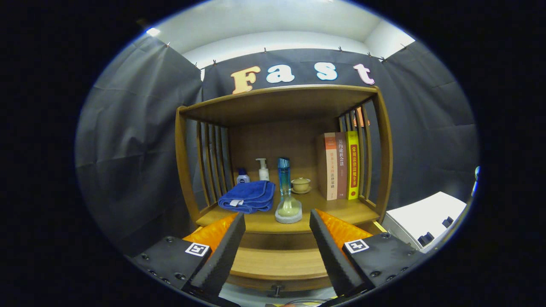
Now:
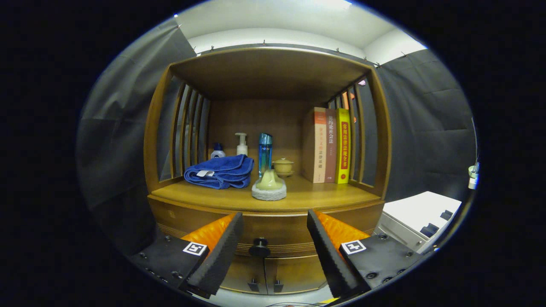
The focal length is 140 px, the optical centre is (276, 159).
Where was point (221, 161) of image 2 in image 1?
[248, 190]
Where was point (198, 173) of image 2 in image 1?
[230, 203]
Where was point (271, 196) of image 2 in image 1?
[290, 221]
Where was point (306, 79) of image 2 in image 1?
[313, 105]
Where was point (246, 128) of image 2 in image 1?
[264, 151]
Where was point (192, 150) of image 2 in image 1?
[220, 177]
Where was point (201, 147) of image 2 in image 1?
[227, 173]
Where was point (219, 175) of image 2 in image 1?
[247, 203]
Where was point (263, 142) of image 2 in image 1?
[282, 166]
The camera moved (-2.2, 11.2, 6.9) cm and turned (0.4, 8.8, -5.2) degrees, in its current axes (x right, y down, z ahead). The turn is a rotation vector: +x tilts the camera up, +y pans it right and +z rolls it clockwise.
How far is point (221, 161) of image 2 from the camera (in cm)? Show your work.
Match in image 1: (248, 190)
Lens distortion: too large to triangulate
Depth ~ 41.1 cm
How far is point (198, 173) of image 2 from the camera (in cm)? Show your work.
Match in image 1: (230, 203)
Lens distortion: too large to triangulate
Depth ~ 34.0 cm
